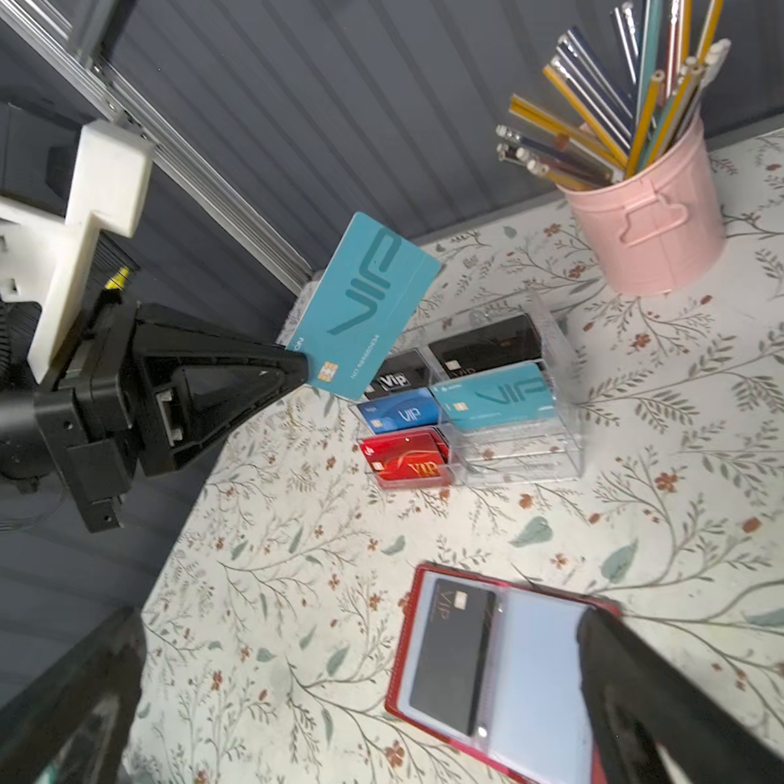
<question>Which of the teal VIP card near x=380, y=273 or the black card near x=445, y=684 could a straight wire from the camera reach only using the longer length?
(A) the black card
(B) the teal VIP card</question>
<answer>A</answer>
<question>From the camera's point of view, which way should the gripper move to get away from the black card near x=445, y=684, left or right?
(A) right
(B) left</question>
<answer>B</answer>
